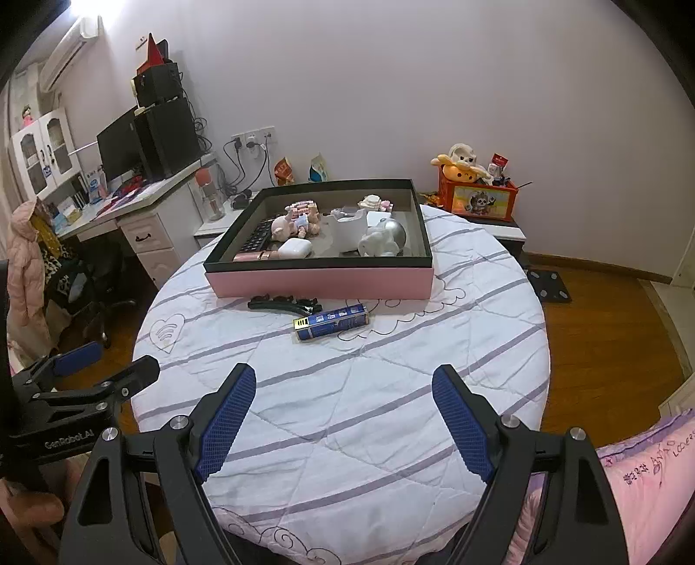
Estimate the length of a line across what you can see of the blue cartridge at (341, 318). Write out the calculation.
Real size ≈ 7.8 cm
Edges: (295, 330), (367, 313)
Size in pixels = sqrt((367 - 295)^2 + (330 - 313)^2) = 74 px
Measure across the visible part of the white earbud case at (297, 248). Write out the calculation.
Real size ≈ 4.6 cm
Edges: (279, 248), (311, 248)
Size in pixels = 311 - 279 = 32 px
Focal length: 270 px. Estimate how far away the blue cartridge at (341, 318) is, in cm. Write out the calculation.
Depth = focal length * real size / size in pixels = 270 * 7.8 / 74 = 28.5 cm
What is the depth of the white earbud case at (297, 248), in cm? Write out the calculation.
Depth = focal length * real size / size in pixels = 270 * 4.6 / 32 = 38.8 cm
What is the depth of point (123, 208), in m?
0.83
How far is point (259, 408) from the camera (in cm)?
22.8
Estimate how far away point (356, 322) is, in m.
0.28
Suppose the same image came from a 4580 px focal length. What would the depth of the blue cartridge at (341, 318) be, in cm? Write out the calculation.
Depth = focal length * real size / size in pixels = 4580 * 7.8 / 74 = 482.8 cm
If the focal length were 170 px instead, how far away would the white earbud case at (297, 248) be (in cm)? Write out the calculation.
Depth = focal length * real size / size in pixels = 170 * 4.6 / 32 = 24.4 cm
